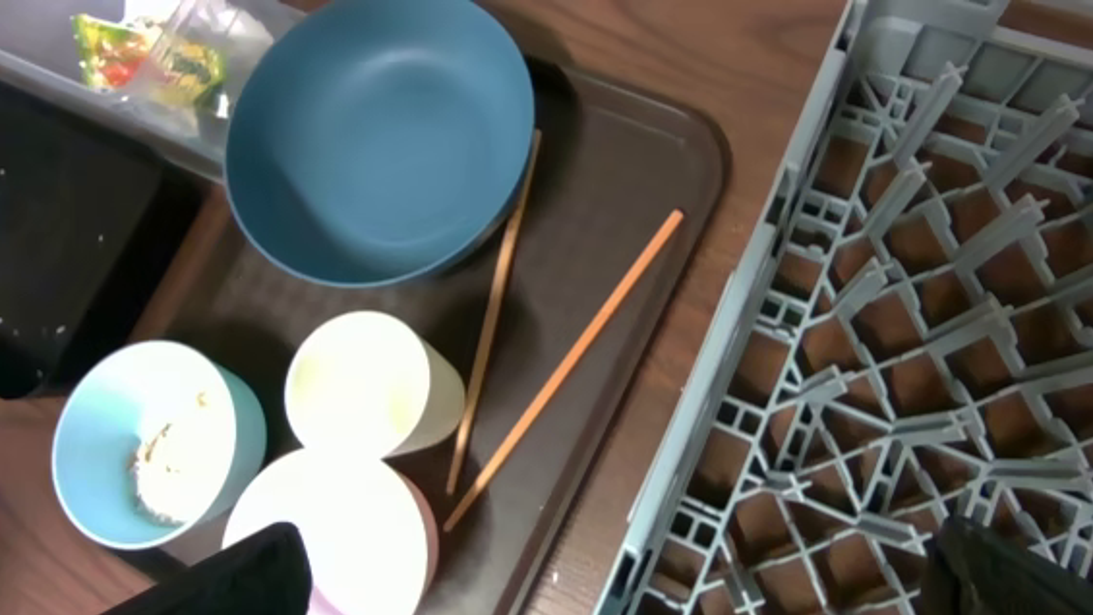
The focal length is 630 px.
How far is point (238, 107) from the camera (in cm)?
39.7
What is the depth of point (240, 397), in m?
0.379
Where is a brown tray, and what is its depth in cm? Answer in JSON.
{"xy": [633, 151], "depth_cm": 41.2}
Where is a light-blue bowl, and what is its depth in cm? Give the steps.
Position in the image: (134, 389)
Endpoints: (94, 538), (211, 362)
Span in the image = √((211 - 94)² + (538 - 362)²) = 211 px
Actual span ≈ 11.9 cm
Depth = focal length × actual span / span in the image = 630 × 11.9 / 211 = 35.5 cm
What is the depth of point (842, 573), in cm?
34.6
